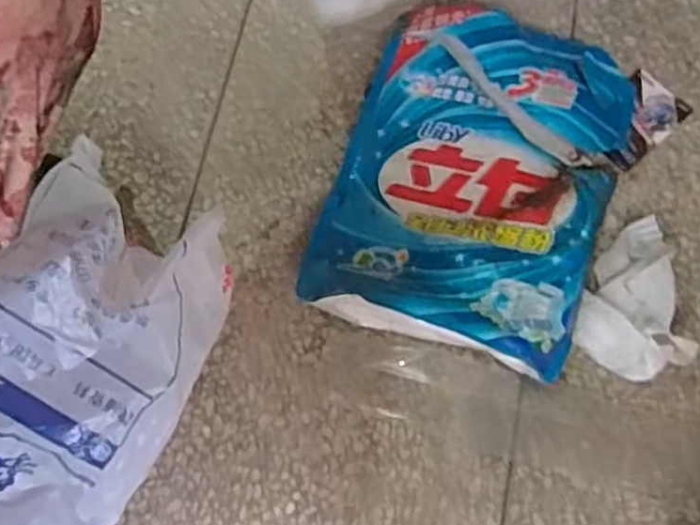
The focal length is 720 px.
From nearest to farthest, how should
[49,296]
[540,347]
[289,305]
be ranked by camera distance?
1. [49,296]
2. [540,347]
3. [289,305]

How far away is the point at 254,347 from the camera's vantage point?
57.5cm

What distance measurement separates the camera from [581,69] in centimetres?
61.4

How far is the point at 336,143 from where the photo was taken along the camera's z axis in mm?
619

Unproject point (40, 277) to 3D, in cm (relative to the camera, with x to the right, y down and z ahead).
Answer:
(-18.4, 0.9, 42.7)

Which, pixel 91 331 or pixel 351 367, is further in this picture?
pixel 351 367

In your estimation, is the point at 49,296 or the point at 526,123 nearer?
the point at 49,296

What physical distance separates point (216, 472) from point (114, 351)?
0.15m

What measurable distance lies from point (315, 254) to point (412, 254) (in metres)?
0.08

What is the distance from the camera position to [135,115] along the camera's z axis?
62.9cm

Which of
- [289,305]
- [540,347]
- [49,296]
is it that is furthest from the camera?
[289,305]

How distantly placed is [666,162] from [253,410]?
1.301 ft

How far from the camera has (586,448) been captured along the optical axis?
1.789 feet

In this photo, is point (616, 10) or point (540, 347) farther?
point (616, 10)

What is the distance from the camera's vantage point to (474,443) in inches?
21.60

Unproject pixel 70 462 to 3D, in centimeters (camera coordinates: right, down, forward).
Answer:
(-17.0, 12.2, 44.1)

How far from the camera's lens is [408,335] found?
0.57 m

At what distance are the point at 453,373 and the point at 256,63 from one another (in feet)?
1.05

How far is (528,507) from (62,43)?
1.468 feet

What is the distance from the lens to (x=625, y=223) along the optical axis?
23.22 inches

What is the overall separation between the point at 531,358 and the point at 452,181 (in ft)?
0.54

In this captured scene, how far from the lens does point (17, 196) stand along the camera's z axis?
0.29 metres

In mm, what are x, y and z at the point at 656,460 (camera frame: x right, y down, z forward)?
(228, 147, 541)
